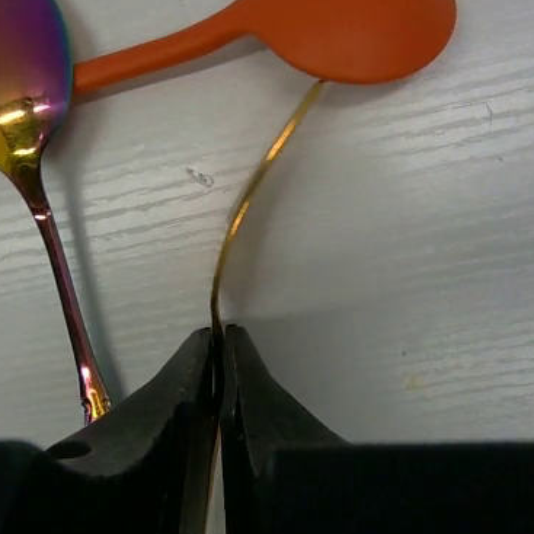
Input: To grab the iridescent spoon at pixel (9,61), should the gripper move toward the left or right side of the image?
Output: Left.
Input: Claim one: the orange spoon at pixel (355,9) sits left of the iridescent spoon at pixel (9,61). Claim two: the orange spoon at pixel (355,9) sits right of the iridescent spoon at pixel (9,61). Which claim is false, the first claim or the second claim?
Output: The first claim.
